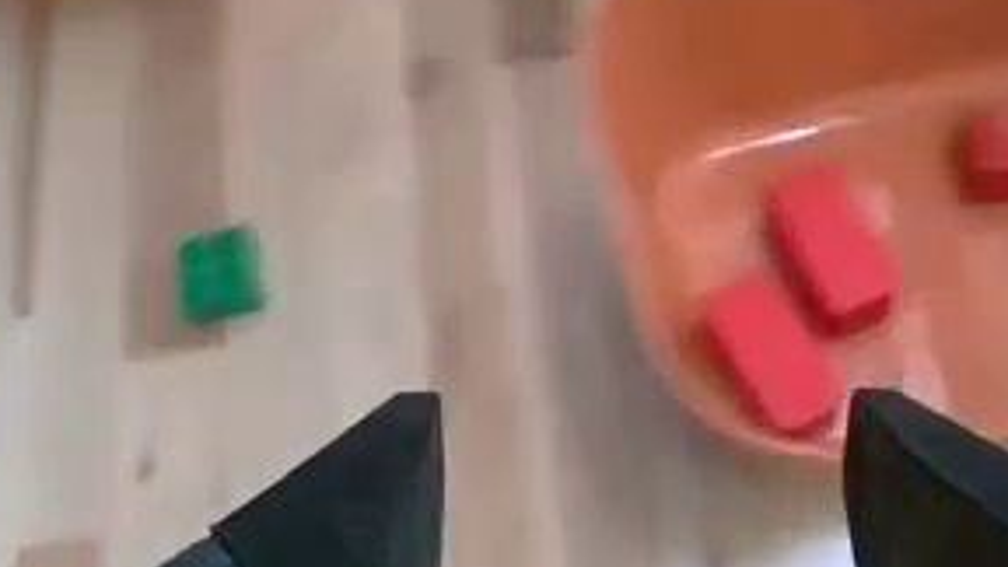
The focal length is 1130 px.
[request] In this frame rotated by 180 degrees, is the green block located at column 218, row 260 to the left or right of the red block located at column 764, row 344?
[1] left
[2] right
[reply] 2
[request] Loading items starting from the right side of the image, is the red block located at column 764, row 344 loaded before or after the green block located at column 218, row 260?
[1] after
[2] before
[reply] 2
